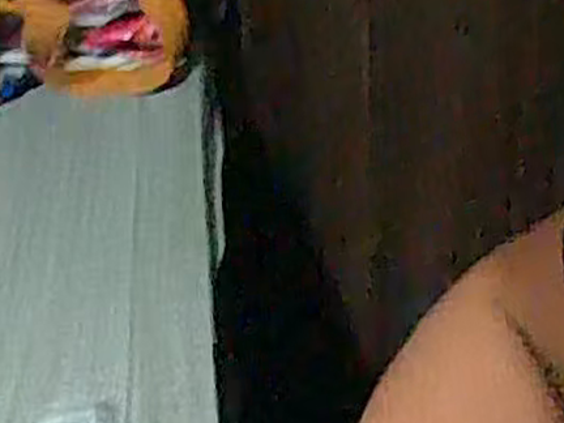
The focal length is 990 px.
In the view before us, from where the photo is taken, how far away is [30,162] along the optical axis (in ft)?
1.966

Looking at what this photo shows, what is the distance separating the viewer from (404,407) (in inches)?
12.53

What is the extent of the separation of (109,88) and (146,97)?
0.025 meters

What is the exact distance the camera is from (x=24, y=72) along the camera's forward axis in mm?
602

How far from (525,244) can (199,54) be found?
354 millimetres

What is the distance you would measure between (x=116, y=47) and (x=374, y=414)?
37.0 centimetres

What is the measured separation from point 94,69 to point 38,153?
0.212ft

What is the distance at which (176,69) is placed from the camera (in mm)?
643

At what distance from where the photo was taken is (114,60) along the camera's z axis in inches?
24.69

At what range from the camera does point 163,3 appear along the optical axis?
0.622 metres

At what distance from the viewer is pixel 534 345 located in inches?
12.00

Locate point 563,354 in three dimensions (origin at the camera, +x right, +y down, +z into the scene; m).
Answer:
(0.087, 0.044, 0.304)

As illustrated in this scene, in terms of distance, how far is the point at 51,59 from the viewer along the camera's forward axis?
61.2cm

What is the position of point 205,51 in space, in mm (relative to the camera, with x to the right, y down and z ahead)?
(-50, -104, 644)

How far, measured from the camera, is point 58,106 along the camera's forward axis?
1.998ft

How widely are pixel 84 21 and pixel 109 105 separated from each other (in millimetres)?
54

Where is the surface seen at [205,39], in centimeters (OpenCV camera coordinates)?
(-4.9, -11.1, 64.2)

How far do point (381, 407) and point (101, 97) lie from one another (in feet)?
1.188
